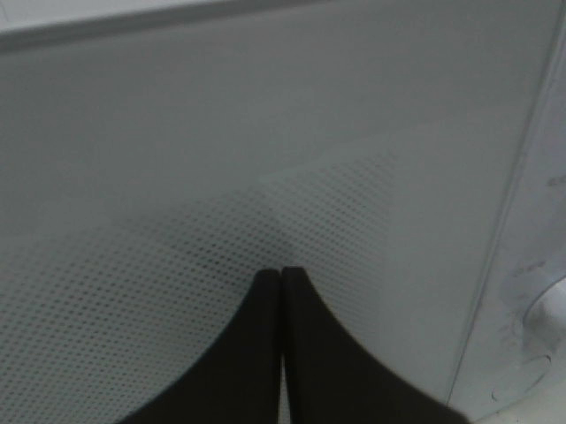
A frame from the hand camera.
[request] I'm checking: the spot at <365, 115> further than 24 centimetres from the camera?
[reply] no
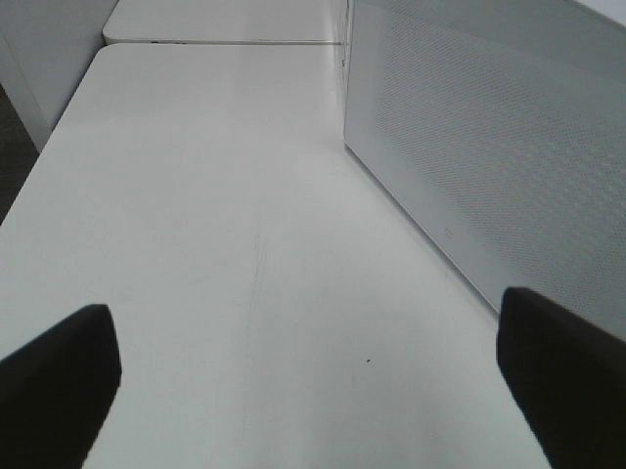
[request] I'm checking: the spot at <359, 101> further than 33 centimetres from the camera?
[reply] yes
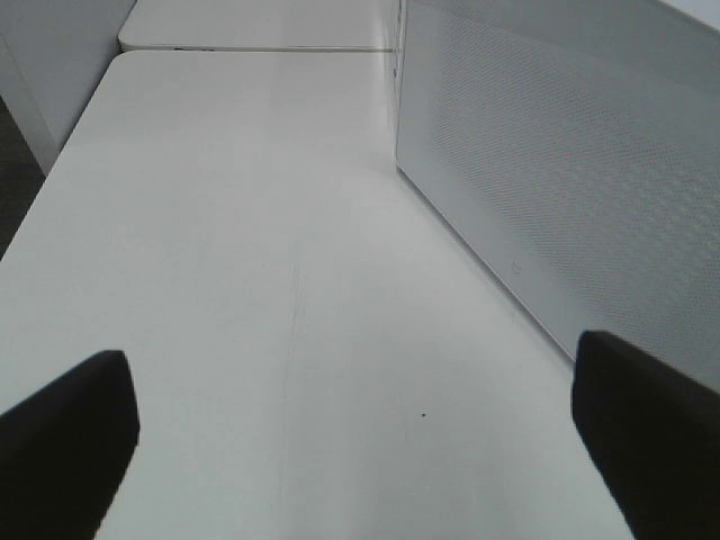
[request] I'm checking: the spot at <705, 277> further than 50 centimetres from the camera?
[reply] no
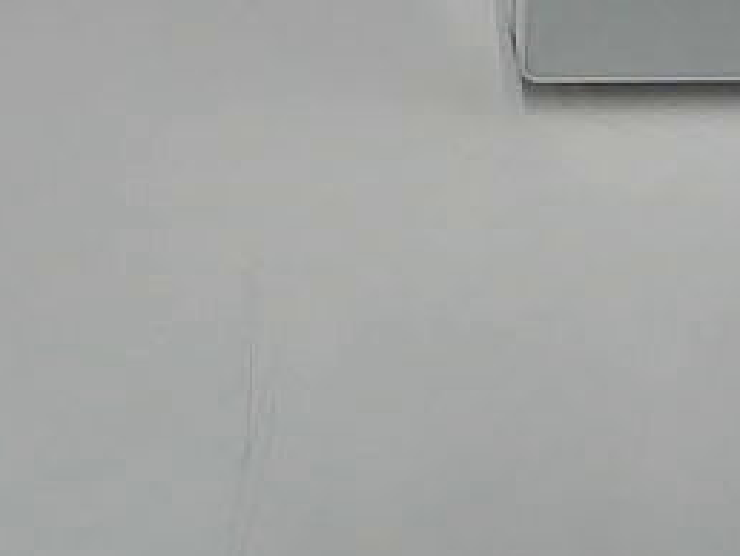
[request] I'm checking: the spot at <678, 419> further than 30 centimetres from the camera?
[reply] yes
